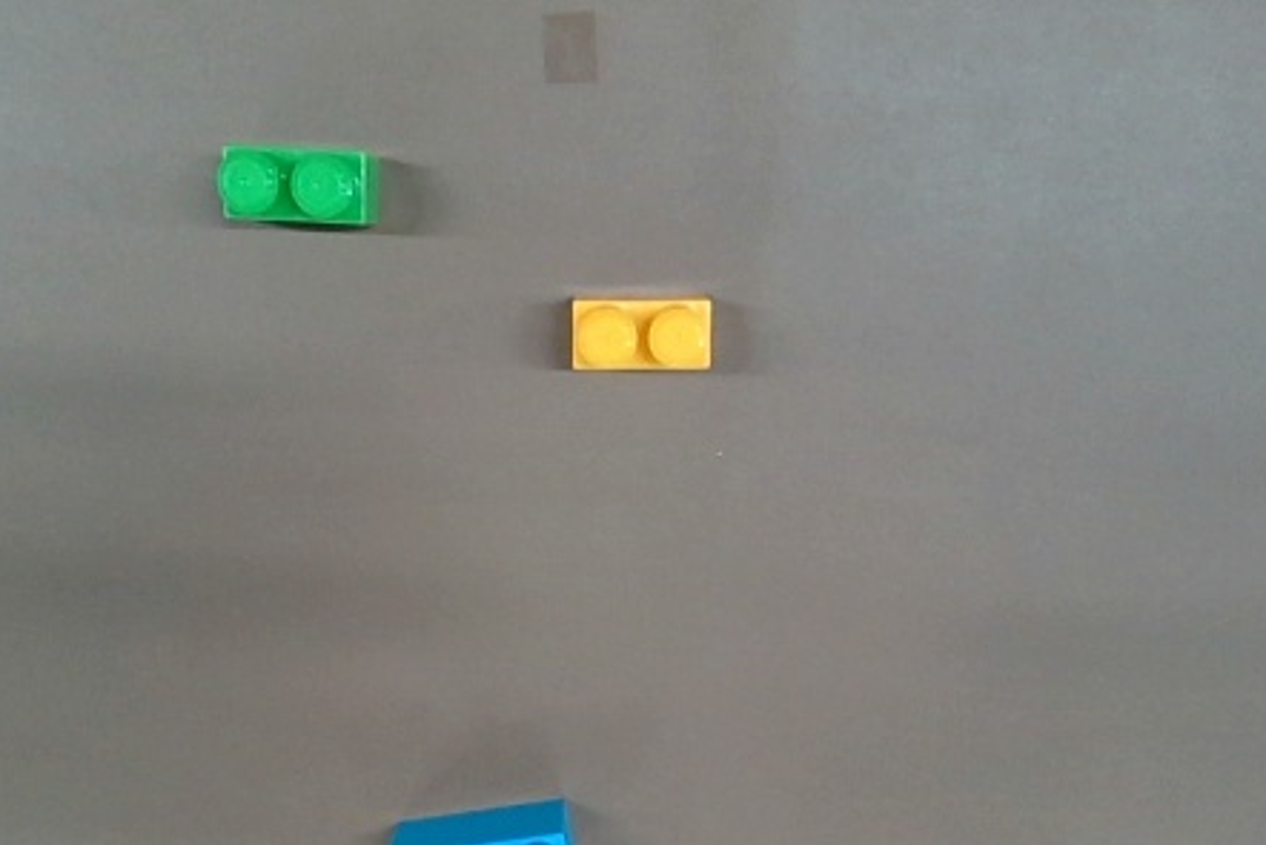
<question>If someone looked at this image through the back of the sheet, on which side of the green two-stud brick at 284,184 would they see the yellow block at 665,330, right or left?
a. left
b. right</question>
<answer>a</answer>
<question>If this photo were printed on clear film and viewed from the back, would the green two-stud brick at 284,184 be on the right or left of the yellow block at 665,330?
a. left
b. right</question>
<answer>b</answer>
